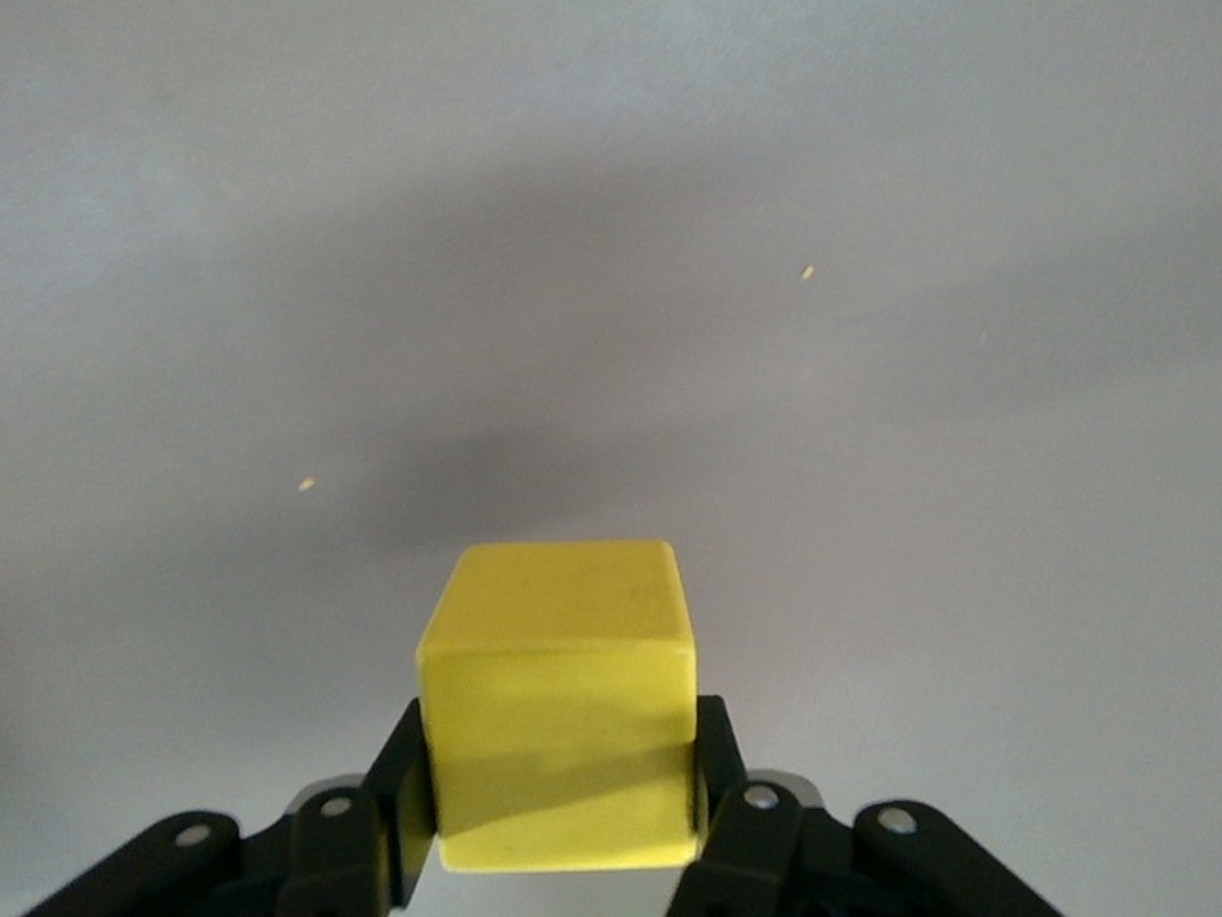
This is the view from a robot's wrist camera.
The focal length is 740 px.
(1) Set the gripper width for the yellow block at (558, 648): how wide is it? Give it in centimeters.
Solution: 4.8cm
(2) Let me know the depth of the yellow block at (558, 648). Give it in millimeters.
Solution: 128mm
